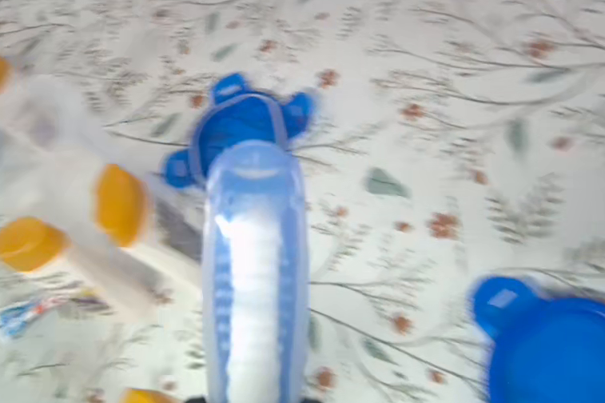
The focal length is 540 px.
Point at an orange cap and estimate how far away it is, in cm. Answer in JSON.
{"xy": [28, 243], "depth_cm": 29.5}
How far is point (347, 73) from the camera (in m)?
0.417
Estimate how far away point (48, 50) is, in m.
0.604
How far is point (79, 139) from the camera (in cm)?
30.1
